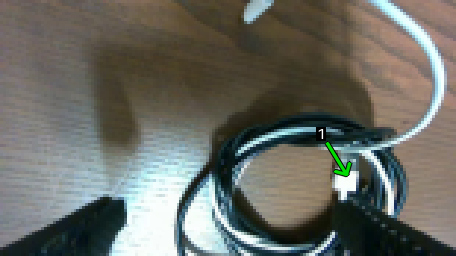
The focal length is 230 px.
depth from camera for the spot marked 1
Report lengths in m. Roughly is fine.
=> 0.15 metres
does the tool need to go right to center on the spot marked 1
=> yes
